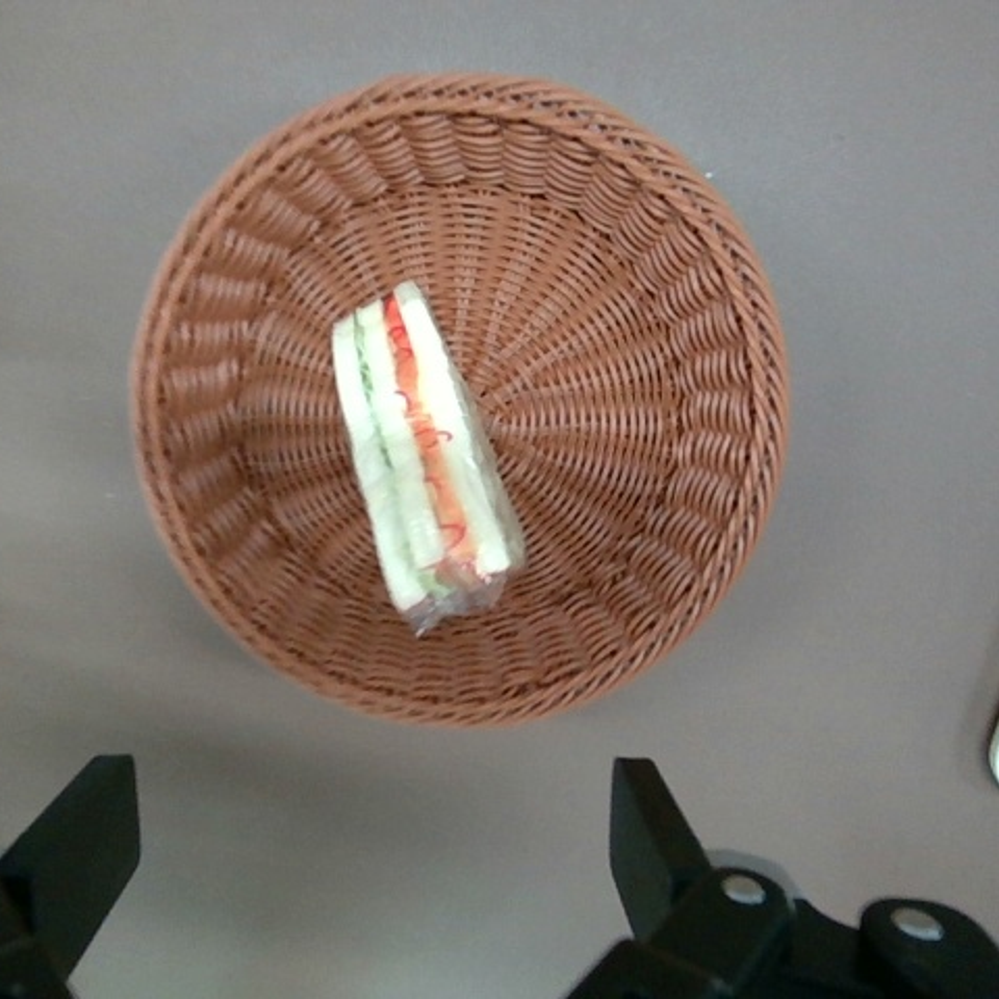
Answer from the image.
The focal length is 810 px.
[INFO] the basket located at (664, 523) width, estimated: 29 cm.
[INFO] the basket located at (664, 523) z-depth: 40 cm.
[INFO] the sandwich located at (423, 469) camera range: 32 cm.
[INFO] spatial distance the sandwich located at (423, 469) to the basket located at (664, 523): 15 cm.
